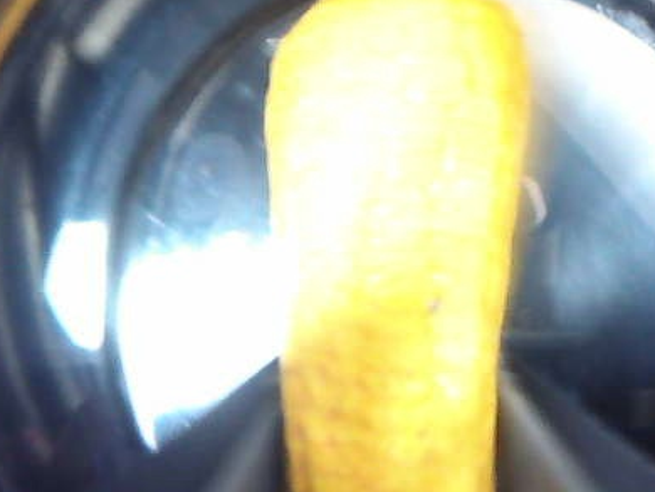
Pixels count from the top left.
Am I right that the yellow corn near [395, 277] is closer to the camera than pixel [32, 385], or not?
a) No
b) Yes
b
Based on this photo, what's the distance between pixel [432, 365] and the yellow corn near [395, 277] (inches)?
0.5 inches.
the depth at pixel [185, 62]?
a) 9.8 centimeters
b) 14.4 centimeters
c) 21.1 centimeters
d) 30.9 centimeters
b
